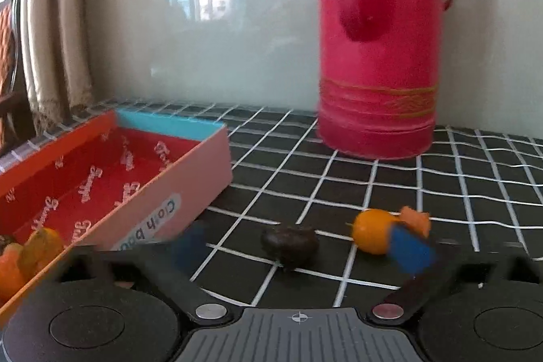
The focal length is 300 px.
Prompt: Which direction, right or left, gets the box at (128, 178) over to the small dark fruit at (290, 245)?
1. right
2. left
Response: 1

Prompt: Destination is the small orange fruit at (370, 229). Moving the box at (128, 178) there: closer to the camera or farther from the camera?
1. farther
2. closer
Response: 2

Prompt: If the box at (128, 178) is the reference, is the small dark fruit at (290, 245) closer to the camera or farther away?
1. farther
2. closer
Response: 2

Prompt: On screen, must the small dark fruit at (290, 245) move down or up to reach the box at (128, 178)?
1. up
2. down
Response: 1

Prompt: Would a finger opening of 60mm be wide enough for the small dark fruit at (290, 245)?
1. No
2. Yes
Response: 2

Prompt: right or left: where does the box at (128, 178) have to go to get to the small orange fruit at (370, 229)?
1. left
2. right
Response: 2

